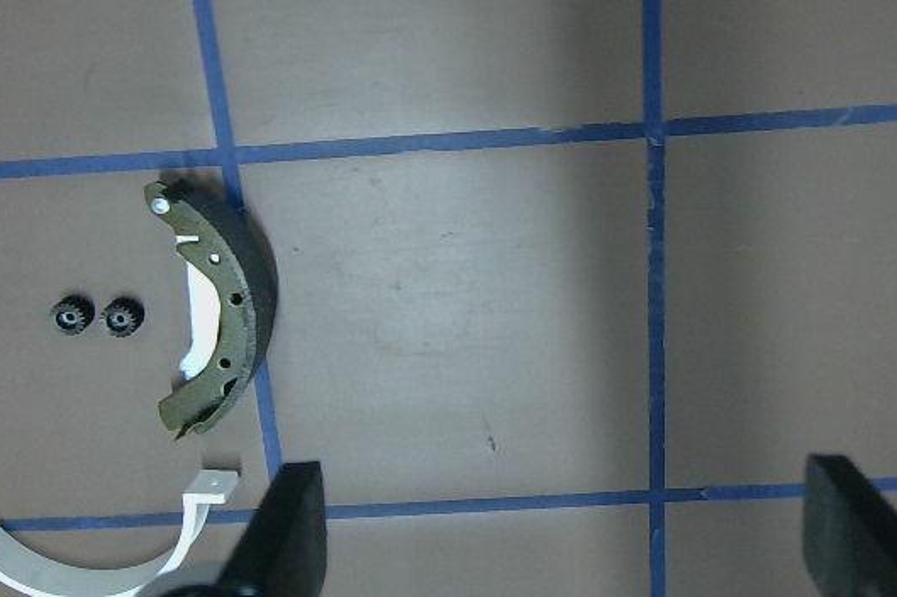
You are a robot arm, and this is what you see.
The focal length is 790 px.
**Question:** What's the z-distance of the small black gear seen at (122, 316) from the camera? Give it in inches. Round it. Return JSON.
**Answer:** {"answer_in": 18}

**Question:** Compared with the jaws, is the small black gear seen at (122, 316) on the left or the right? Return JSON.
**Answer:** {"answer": "left"}

